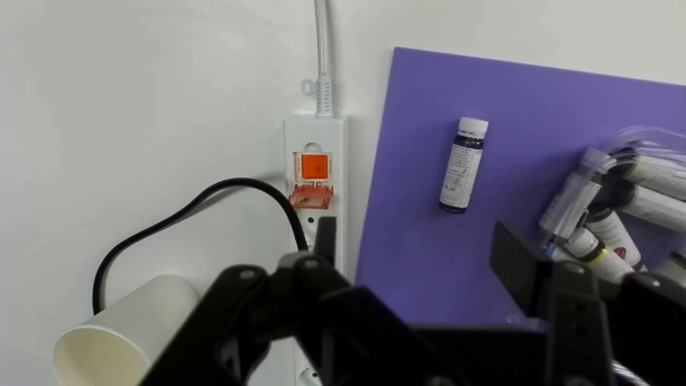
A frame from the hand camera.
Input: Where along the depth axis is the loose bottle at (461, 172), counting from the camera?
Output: 13 inches.
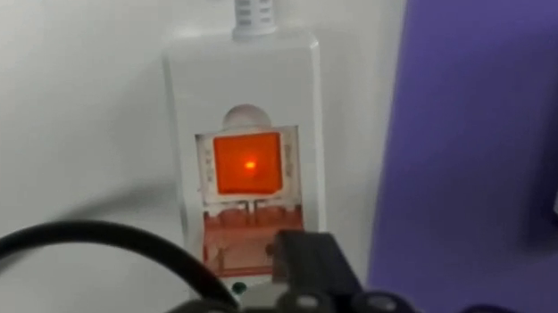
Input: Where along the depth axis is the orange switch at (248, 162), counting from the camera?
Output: 8 inches.
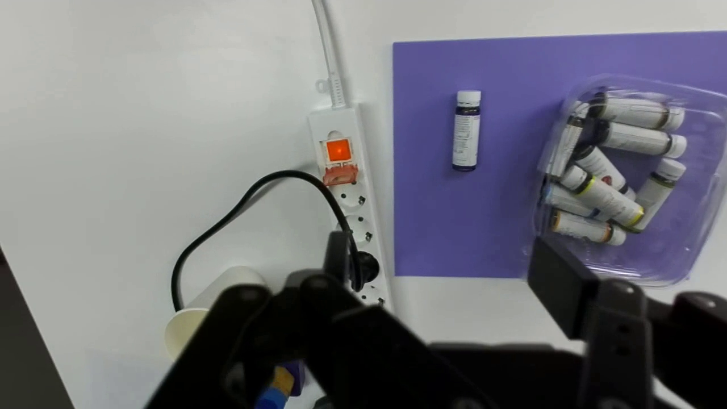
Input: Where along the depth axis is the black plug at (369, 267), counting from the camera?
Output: 18 inches.
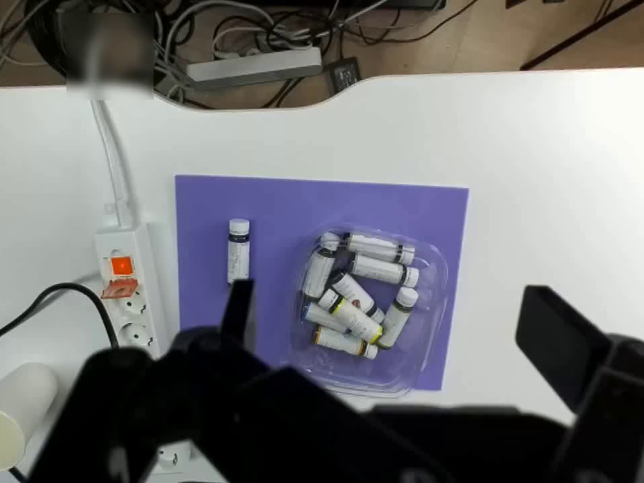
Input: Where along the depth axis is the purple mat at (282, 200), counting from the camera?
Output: 22 inches.
